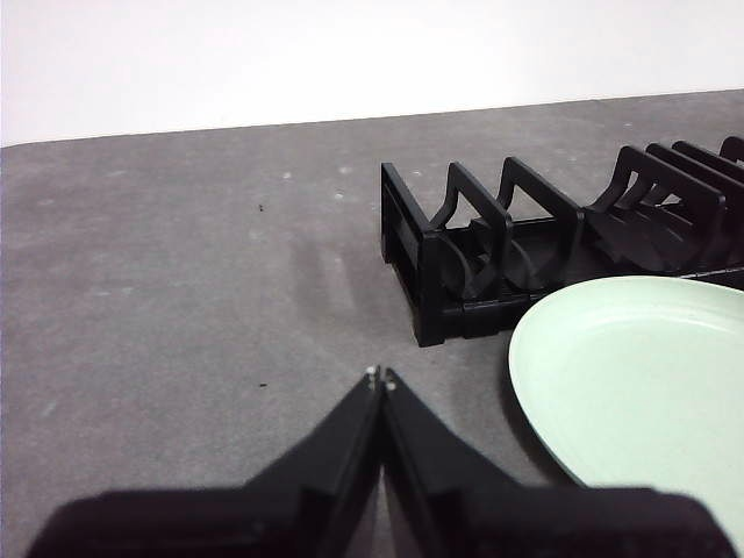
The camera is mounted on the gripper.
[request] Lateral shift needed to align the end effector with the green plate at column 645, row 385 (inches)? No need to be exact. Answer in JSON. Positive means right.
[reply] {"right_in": 6}
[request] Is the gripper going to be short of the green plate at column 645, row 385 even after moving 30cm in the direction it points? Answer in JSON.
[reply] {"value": false}
